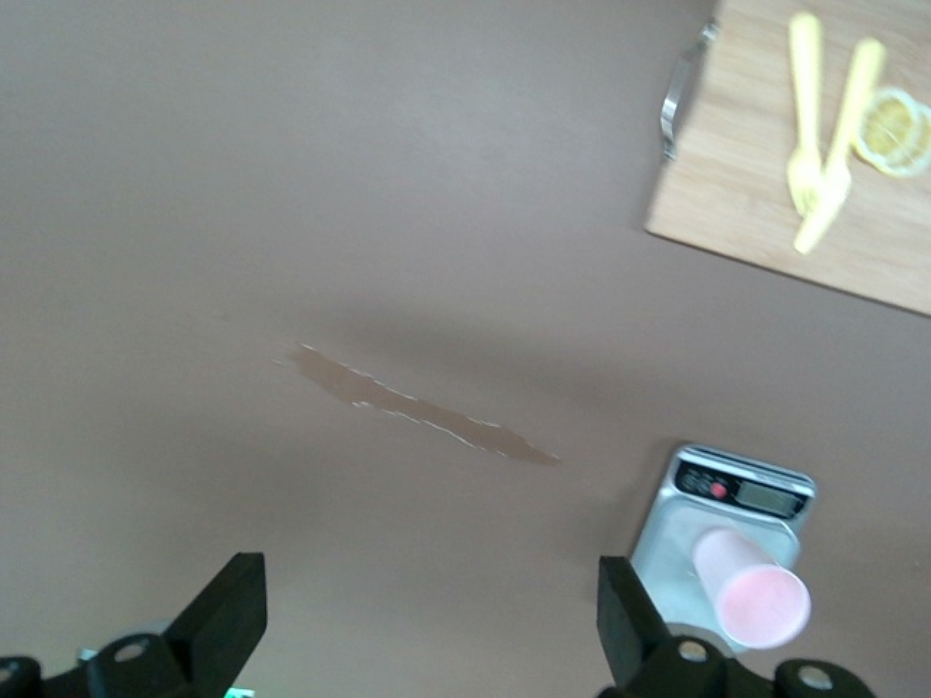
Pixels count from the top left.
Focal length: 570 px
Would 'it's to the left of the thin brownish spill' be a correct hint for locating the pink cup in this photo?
no

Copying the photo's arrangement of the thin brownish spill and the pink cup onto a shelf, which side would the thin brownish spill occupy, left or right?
left

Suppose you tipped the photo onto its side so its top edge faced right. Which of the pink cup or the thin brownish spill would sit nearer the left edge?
the pink cup

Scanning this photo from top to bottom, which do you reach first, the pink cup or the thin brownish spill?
the thin brownish spill

